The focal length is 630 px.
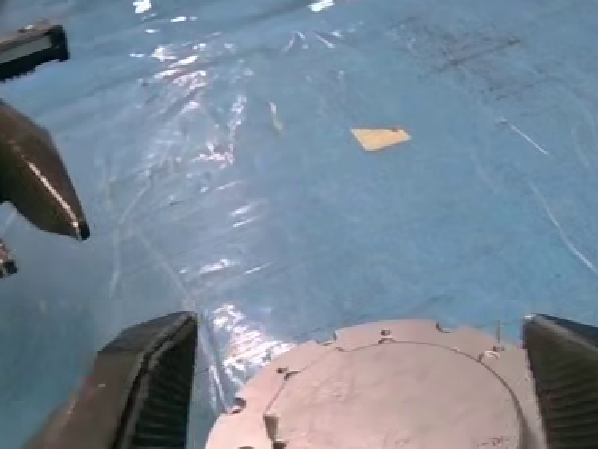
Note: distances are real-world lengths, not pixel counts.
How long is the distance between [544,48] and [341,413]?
0.315 metres

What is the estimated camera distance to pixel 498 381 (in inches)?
5.15

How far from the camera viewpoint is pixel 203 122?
40.4 cm

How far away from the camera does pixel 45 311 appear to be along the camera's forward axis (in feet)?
0.941

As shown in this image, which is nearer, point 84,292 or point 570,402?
point 570,402

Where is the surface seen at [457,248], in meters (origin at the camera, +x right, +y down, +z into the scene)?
(0.065, 0.010, 0.258)

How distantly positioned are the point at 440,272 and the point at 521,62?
180 millimetres

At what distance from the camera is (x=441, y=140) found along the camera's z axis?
325 millimetres

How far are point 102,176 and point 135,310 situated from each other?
133 millimetres

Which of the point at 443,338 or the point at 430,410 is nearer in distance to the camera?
the point at 430,410

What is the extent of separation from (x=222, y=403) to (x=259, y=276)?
6.7cm

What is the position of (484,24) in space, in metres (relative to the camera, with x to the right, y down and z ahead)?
(0.121, -0.130, 0.422)

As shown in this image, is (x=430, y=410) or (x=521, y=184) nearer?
(x=430, y=410)

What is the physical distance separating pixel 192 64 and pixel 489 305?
33.0 cm

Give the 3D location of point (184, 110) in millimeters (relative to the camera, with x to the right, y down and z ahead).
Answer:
(-76, -75, 424)

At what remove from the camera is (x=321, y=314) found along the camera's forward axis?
0.246 m

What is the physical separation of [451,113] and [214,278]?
0.160 m

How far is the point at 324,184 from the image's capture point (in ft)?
1.040

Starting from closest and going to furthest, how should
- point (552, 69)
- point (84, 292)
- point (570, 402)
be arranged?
point (570, 402) < point (84, 292) < point (552, 69)

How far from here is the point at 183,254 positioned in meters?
0.297

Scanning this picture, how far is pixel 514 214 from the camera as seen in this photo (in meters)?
0.267

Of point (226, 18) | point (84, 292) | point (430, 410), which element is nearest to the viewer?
point (430, 410)

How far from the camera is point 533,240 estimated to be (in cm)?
25.3
